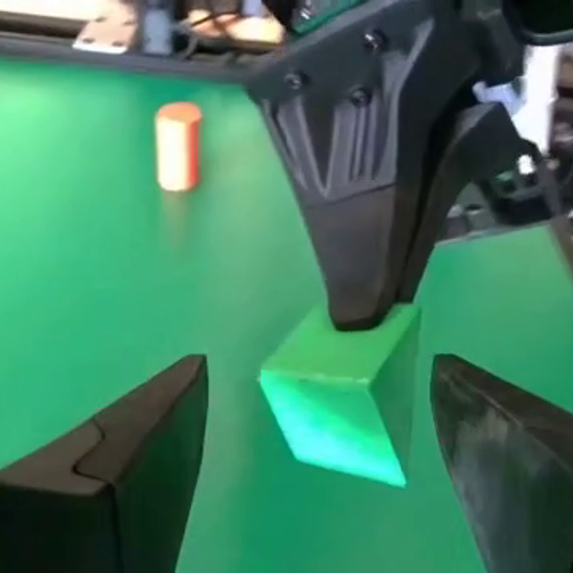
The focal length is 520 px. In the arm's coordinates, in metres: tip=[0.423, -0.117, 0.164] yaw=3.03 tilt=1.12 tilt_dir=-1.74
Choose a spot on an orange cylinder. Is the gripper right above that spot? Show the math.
Orange cylinder: pixel (180, 147)
Where the gripper would land: (324, 380)
Offset right in the image: about -0.070 m
Offset up in the image: about 0.281 m
Image right, in the arm's axes = (cos(yaw), sin(yaw)) = (cos(3.03), sin(3.03)) = (-0.994, 0.111)
Image up, in the arm's axes = (-sin(yaw), cos(yaw)) = (-0.111, -0.994)
Move = offset right * image right + offset up * image up = -0.070 * (-0.994, 0.111) + 0.281 * (-0.111, -0.994) = (0.038, -0.287) m
Goal = tip + move = (0.423, -0.117) + (0.038, -0.287) = (0.461, -0.404) m
Distance to move = sqrt(0.038^2 + (-0.287)^2) = 0.290 m
Lined up (within 0.02 m)? 0.290 >= 0.02, so no
